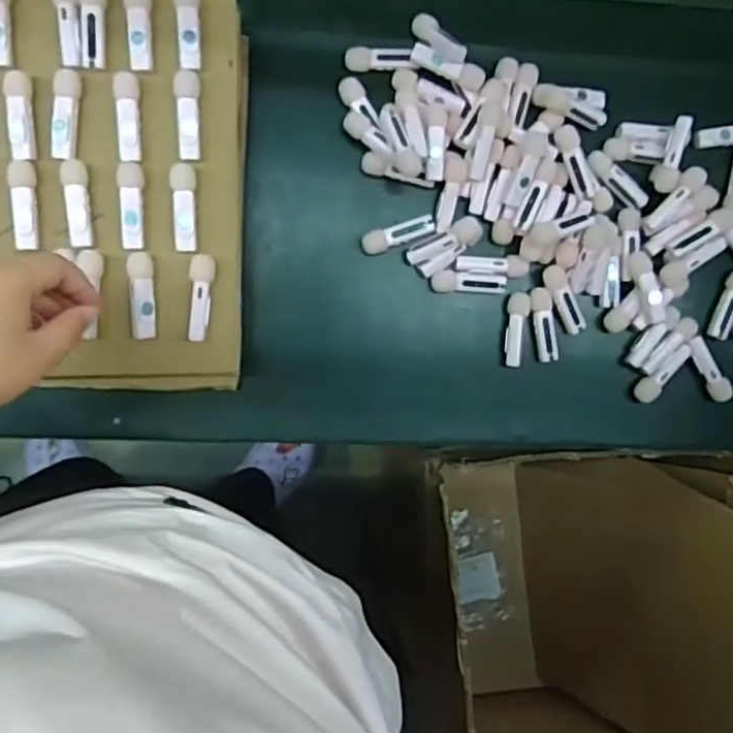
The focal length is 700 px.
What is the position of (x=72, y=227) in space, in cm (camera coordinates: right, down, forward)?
(-21.8, -10.3, 51.2)

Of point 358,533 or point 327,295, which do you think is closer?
point 327,295

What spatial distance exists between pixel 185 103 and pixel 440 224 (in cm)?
23.2

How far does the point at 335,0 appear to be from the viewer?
1.920ft

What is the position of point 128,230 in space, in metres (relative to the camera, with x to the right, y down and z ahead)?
(-0.178, -0.102, 0.517)

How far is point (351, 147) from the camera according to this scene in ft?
1.959

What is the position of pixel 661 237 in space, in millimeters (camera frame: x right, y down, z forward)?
(267, -117, 633)

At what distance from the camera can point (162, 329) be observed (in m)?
0.536

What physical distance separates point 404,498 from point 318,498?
6.51 inches

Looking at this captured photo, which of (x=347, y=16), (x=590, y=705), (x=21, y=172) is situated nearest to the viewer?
(x=21, y=172)

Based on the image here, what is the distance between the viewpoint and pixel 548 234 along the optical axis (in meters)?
0.592

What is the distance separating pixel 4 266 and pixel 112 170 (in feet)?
0.549

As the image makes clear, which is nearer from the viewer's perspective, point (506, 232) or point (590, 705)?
point (506, 232)

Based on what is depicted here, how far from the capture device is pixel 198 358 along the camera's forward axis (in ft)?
1.799

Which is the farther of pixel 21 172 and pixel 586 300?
pixel 586 300

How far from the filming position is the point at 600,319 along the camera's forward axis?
2.105ft

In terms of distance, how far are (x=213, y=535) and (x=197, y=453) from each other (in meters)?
0.902

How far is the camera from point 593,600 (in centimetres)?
91.9

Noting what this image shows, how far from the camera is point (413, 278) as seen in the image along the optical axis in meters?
0.612

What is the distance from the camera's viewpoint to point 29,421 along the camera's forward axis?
0.579 metres

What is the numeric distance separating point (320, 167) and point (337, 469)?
30.83 inches

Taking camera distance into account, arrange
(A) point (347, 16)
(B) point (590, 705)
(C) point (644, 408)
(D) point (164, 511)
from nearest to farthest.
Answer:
1. (D) point (164, 511)
2. (A) point (347, 16)
3. (C) point (644, 408)
4. (B) point (590, 705)

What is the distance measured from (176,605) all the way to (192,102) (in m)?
0.363
